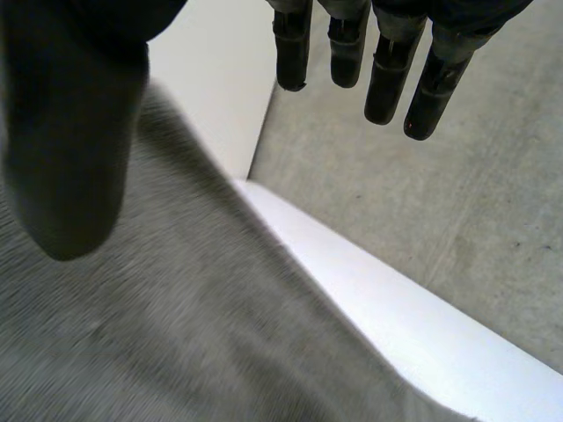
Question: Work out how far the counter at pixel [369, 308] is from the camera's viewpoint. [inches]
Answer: Approx. 21.7 inches.

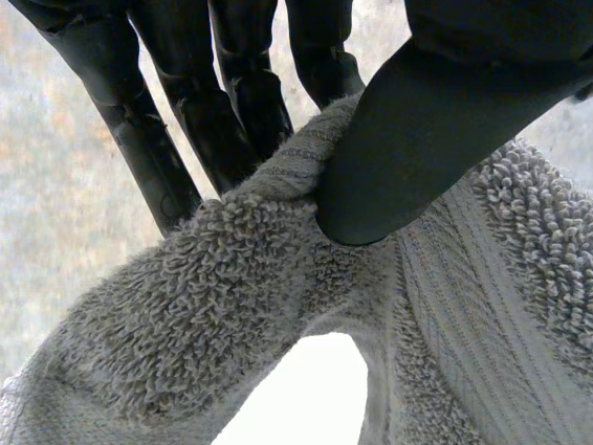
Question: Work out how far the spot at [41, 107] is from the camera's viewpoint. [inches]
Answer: Approx. 24.8 inches.

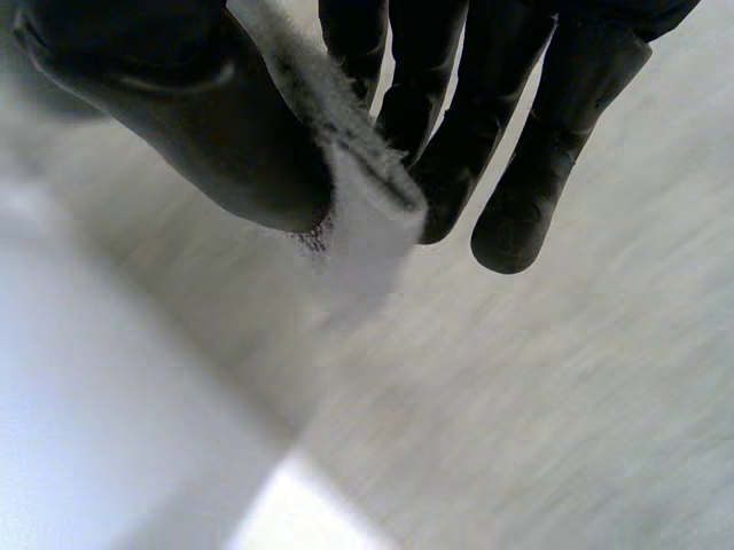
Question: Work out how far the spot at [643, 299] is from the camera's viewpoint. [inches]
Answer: Approx. 19.7 inches.

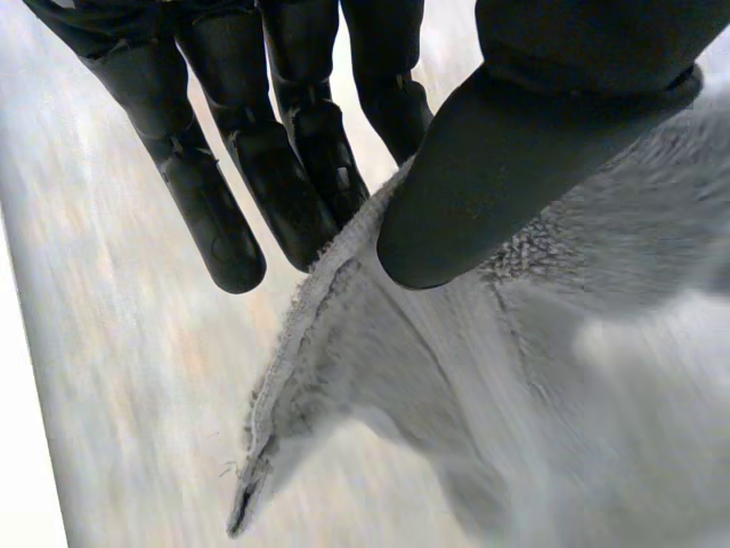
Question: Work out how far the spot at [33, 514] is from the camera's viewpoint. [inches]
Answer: Approx. 18.1 inches.

